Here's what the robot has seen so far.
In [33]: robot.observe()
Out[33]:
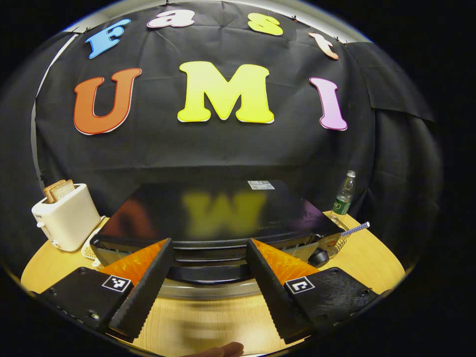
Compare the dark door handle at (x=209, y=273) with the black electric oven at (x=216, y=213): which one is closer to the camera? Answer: The dark door handle
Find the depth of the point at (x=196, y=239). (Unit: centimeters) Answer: 15.1 centimetres
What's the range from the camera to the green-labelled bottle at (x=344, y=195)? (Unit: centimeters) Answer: 40.9 centimetres
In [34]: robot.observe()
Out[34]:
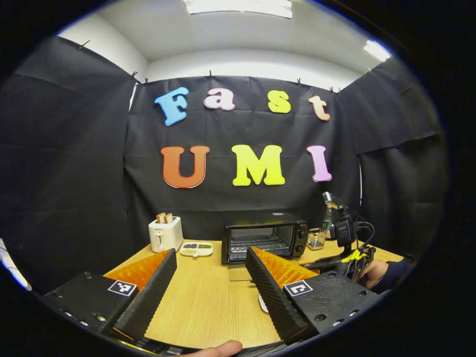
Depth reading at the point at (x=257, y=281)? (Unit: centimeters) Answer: 10.1 centimetres
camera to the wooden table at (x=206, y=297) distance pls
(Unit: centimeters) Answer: 30.2 centimetres
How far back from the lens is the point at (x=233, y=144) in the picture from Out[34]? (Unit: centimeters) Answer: 99.3 centimetres
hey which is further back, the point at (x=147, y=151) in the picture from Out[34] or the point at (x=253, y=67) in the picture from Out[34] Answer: The point at (x=253, y=67) in the picture from Out[34]
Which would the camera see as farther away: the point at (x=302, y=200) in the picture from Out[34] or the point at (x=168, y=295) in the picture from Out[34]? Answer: The point at (x=302, y=200) in the picture from Out[34]
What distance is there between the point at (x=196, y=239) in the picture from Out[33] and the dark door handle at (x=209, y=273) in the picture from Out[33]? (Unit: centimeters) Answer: 4.8 centimetres
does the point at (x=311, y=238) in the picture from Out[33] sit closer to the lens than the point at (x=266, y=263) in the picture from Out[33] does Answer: No
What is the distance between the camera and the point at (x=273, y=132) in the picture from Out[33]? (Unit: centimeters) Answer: 54.0 centimetres
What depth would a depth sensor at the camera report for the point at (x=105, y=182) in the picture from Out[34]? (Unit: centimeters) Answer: 62.6 centimetres
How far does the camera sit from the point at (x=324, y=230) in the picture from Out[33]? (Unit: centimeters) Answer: 17.8 centimetres
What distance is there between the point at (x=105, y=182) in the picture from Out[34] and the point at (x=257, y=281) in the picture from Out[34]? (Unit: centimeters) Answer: 89.3 centimetres
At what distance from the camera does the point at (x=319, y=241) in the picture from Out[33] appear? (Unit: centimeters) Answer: 17.0 centimetres
